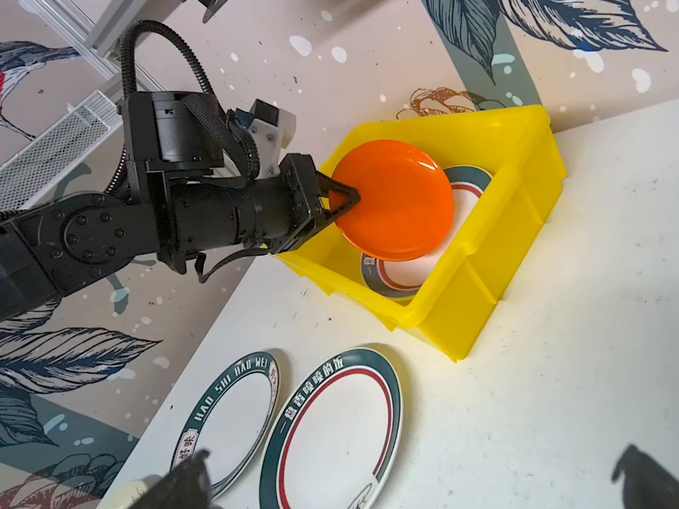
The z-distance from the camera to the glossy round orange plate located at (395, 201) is 50 centimeters.
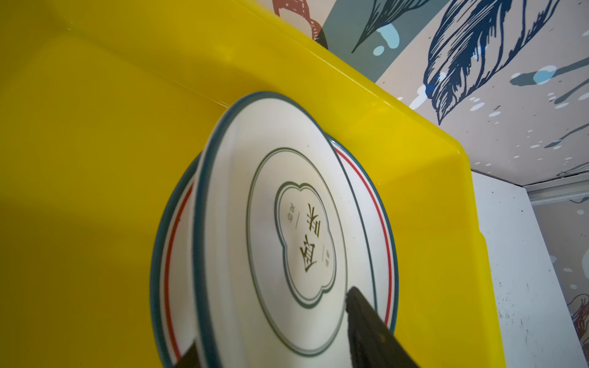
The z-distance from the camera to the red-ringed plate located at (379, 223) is 19 centimeters.
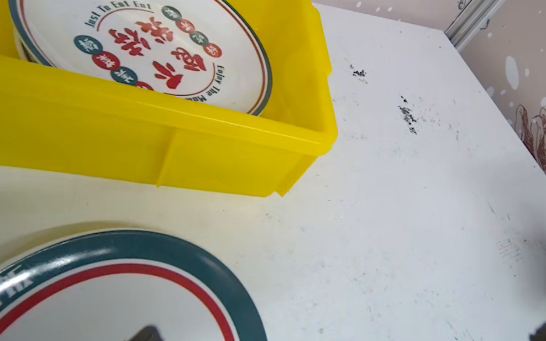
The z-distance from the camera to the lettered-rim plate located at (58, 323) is 24 centimeters.
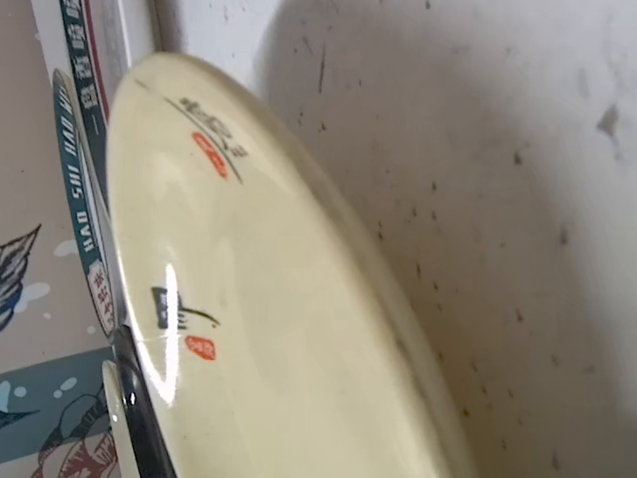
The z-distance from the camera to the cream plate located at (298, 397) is 15 centimeters.
